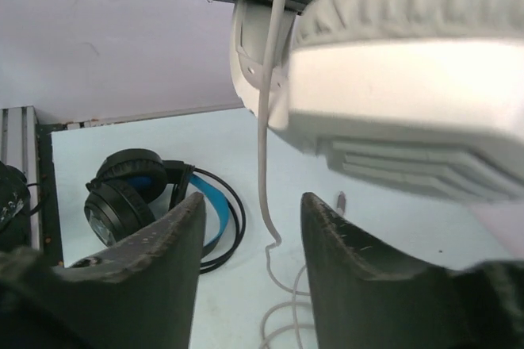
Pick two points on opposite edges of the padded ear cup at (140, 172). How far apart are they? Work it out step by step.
Physical size ≈ 9.1 cm
Opposite edges: (109, 157), (165, 185)
Size in the image = sqrt((165 - 109)^2 + (185 - 157)^2) = 63 px
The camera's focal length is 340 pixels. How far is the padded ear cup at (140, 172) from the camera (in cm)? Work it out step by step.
Distance from the camera = focal length * physical size / size in the image = 340 * 9.1 / 63 = 49.1 cm
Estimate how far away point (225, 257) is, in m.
0.492
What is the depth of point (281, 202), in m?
0.595
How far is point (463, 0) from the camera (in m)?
0.080
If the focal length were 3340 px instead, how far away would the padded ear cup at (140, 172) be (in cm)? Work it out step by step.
Distance from the camera = focal length * physical size / size in the image = 3340 * 9.1 / 63 = 482.4 cm
